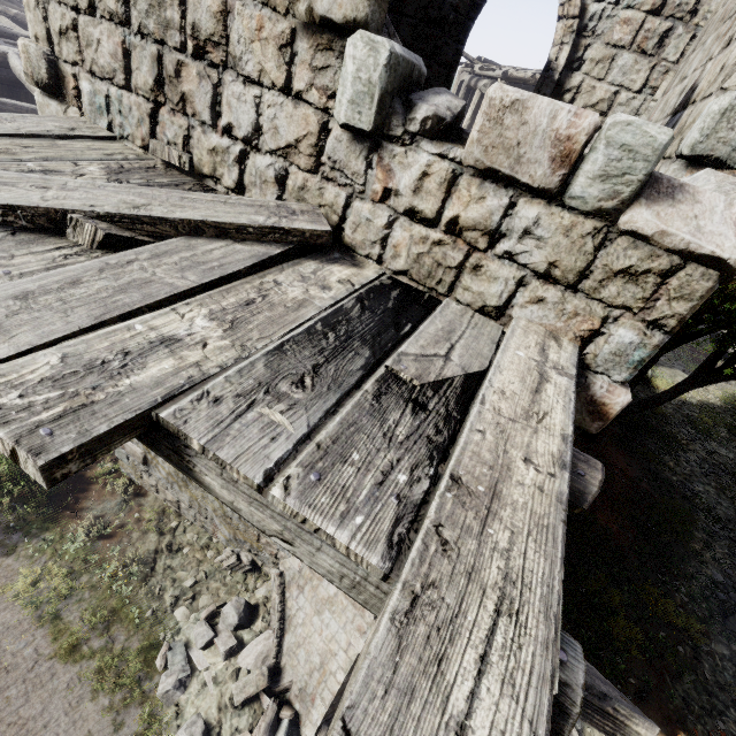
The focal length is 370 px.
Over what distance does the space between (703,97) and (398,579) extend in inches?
159

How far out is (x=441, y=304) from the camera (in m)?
2.72

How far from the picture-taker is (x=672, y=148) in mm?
2875

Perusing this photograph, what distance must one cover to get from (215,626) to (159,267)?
6.01 meters

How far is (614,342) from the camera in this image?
2373 mm

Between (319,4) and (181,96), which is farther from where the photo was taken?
(181,96)

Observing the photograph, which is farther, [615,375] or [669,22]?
[669,22]

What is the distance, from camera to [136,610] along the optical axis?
18.8 ft

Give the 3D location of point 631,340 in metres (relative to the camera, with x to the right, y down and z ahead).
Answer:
(1.67, -0.17, 2.33)

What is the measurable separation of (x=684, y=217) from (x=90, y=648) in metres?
8.04

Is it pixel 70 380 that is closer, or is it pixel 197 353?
pixel 70 380

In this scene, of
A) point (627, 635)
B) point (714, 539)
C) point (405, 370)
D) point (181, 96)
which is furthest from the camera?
point (714, 539)

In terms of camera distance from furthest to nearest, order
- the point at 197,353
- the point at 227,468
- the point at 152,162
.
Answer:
the point at 152,162 > the point at 197,353 > the point at 227,468

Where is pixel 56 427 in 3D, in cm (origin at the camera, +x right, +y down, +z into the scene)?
(-96, 18, 114)

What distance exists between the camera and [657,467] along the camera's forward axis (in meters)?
11.7

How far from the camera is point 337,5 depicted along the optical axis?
218cm

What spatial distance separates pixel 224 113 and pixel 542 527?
137 inches

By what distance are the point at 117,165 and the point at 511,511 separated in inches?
150

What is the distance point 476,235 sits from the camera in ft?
8.07

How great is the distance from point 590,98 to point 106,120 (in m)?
6.89

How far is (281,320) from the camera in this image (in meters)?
1.96

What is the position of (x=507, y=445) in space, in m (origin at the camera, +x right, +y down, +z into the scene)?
(0.61, 0.34, 1.61)

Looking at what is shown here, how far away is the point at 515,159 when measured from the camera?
2.14 m
